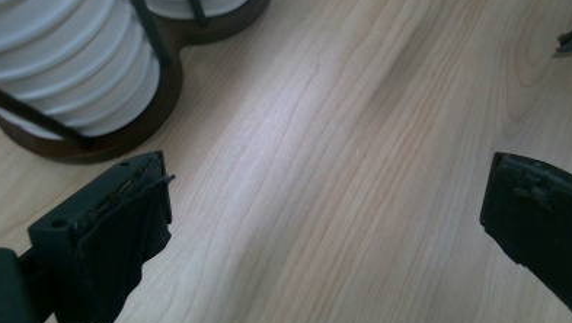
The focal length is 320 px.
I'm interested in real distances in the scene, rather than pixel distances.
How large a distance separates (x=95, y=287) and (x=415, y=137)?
0.18 meters

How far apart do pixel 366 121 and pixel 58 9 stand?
6.22 inches

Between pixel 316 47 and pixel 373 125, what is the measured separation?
6.8 cm

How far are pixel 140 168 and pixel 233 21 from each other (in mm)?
160

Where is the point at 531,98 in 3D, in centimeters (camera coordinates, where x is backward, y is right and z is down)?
(-20.5, 16.4, -4.2)

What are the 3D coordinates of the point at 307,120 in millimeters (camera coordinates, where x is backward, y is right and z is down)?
(-195, 14, -26)

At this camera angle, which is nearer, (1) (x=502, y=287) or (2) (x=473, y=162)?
(1) (x=502, y=287)

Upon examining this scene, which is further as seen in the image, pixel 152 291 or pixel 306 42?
pixel 306 42

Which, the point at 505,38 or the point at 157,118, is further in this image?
the point at 505,38

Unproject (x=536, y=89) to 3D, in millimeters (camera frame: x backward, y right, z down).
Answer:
(-207, 169, -49)

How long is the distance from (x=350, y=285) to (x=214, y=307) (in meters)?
0.07

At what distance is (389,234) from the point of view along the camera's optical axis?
0.565 ft

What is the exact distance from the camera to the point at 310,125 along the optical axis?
0.637 feet

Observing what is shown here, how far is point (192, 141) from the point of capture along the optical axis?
0.19m

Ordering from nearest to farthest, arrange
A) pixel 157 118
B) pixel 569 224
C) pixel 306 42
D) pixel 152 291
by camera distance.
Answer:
1. pixel 569 224
2. pixel 152 291
3. pixel 157 118
4. pixel 306 42

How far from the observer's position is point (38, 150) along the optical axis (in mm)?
174

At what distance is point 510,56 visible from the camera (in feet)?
0.71

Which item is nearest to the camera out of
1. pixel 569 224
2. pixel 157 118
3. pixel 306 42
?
pixel 569 224

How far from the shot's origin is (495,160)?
7.2 centimetres

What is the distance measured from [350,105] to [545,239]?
14.5 centimetres

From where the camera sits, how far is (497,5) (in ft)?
0.76

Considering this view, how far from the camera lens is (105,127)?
0.17 m

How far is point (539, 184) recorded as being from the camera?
6.4cm
